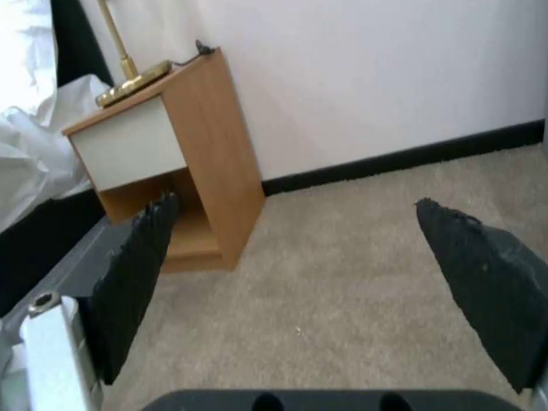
### Please report the distance between the lens and the surface at x=363, y=106. Roughly is fine.
The camera is 87 cm from the surface at x=363, y=106.

### How far into the scene is the surface at x=525, y=147, counting from the camera? Roughly is fine.
The surface at x=525, y=147 sits about 76 cm away.

### does the surface at x=386, y=264 exceed 100 cm in distance from the camera
No

### Give me the depth of the surface at x=141, y=48. Roughly is fine.
Around 105 cm.

